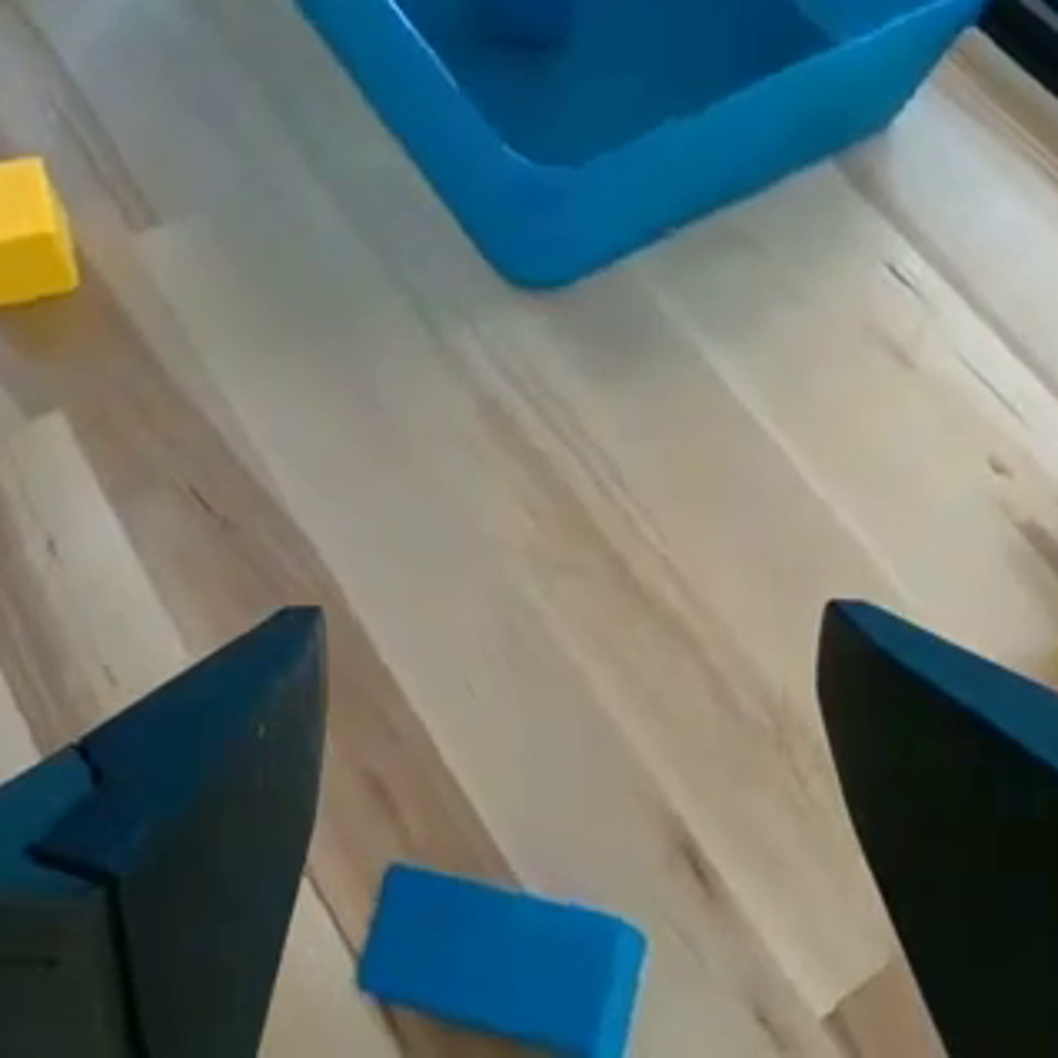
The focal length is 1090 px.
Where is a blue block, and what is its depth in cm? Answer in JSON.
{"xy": [510, 963], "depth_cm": 24.5}
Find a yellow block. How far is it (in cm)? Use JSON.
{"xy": [8, 224], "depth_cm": 31.4}
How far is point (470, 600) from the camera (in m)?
0.300
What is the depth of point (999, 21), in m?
0.409
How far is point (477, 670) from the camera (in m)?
0.291
